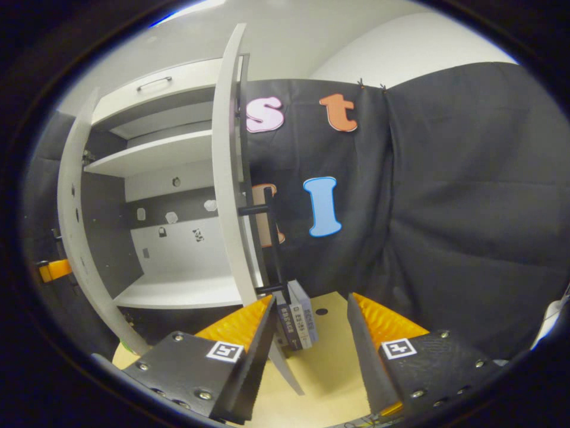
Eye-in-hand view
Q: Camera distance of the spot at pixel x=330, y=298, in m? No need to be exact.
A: Close to 0.26m.
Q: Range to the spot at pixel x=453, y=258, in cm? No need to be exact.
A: I'd say 17cm.
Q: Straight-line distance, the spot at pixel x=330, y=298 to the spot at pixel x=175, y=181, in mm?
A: Around 284mm, point to point.
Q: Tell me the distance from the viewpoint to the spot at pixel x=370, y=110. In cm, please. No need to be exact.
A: 23cm from the camera.
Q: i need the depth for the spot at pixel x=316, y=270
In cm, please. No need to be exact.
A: I'd say 27cm.
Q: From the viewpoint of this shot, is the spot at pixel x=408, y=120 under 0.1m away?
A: no
